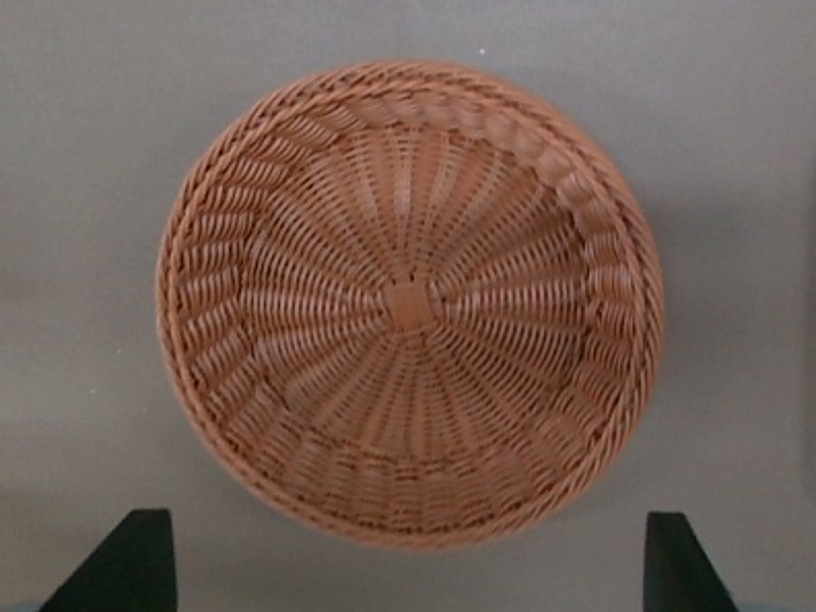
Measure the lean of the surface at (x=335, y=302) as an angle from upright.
roughly 89°

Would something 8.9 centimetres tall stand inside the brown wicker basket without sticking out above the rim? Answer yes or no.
no

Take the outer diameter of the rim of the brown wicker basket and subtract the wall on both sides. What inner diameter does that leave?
roughly 27.3 centimetres

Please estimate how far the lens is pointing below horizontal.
roughly 72°

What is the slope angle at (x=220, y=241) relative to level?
roughly 59°

